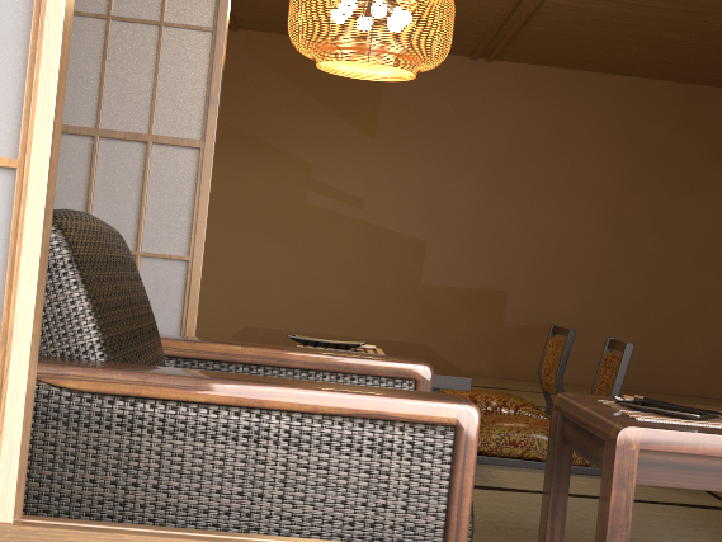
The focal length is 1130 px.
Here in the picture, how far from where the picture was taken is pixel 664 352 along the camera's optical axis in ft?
29.3

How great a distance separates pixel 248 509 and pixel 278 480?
0.21 feet

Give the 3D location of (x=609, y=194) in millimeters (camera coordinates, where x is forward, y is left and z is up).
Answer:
(8924, -1990, 609)

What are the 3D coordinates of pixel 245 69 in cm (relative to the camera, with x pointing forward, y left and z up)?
(882, 89, 157)

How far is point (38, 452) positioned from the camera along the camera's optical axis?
1730 millimetres

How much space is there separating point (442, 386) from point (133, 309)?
226cm

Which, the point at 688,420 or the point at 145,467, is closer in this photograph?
the point at 145,467

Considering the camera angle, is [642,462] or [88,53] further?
[88,53]

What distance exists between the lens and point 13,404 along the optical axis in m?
1.24

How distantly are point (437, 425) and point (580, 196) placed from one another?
24.2 ft

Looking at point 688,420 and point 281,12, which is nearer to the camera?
point 688,420

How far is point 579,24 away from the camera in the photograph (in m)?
7.42

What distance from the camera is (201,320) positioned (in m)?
8.81

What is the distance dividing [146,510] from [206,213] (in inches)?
50.1

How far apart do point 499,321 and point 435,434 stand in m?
7.21

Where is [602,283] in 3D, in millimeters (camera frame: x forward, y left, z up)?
(8918, -1929, -102)

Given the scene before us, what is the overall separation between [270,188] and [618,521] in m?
7.11

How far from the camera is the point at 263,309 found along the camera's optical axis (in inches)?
348

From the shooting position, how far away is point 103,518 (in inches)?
68.3

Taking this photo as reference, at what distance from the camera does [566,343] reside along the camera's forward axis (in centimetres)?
558

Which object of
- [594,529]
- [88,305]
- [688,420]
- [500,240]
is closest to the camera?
[88,305]

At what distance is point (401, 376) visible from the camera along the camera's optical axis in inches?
98.5

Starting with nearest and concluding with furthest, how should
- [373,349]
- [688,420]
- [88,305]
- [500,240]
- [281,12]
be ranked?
[88,305] < [688,420] < [373,349] < [281,12] < [500,240]
